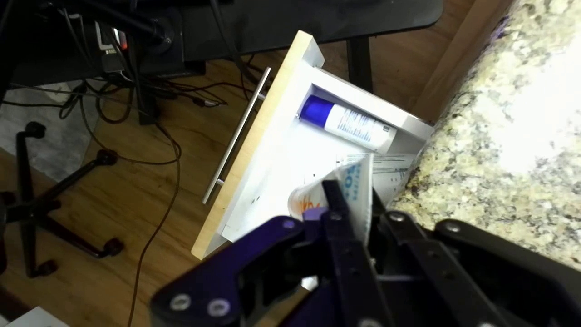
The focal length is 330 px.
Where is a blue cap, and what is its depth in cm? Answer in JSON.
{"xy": [317, 107], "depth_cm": 42.4}
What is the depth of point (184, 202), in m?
1.350
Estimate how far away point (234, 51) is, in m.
0.463
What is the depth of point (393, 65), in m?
1.113
